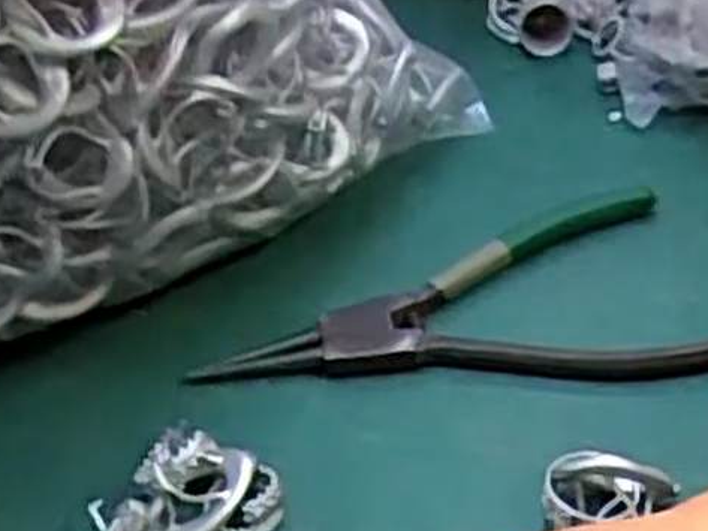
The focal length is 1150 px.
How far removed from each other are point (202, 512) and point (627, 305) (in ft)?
0.496

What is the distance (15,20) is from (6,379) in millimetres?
134

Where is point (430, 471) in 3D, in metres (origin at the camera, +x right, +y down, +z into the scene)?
(0.023, 0.062, 0.352)

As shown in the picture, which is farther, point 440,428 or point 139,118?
point 440,428

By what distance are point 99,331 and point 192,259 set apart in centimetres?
3.8

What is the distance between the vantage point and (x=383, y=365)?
1.230 ft

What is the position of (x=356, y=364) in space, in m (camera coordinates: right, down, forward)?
(0.001, 0.032, 0.376)

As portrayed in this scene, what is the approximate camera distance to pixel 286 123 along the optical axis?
375mm

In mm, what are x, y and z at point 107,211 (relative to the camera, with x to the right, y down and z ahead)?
(-69, -15, 339)

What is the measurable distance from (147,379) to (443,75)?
166 millimetres

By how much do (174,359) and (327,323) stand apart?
50 mm

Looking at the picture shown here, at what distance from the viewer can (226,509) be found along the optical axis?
0.331 m

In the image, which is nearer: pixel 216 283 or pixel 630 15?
pixel 216 283

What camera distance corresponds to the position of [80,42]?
12.13 inches

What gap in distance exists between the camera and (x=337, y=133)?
1.314ft

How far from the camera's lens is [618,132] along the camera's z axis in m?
0.455

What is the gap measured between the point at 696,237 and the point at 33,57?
231 mm

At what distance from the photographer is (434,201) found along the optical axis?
1.452 feet

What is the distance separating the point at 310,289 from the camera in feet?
1.349

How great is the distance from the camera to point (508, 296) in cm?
39.3

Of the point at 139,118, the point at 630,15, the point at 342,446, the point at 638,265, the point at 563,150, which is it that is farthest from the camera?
the point at 630,15

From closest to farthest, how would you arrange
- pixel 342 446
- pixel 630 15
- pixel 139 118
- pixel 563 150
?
pixel 139 118 → pixel 342 446 → pixel 563 150 → pixel 630 15

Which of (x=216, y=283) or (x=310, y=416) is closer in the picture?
(x=310, y=416)
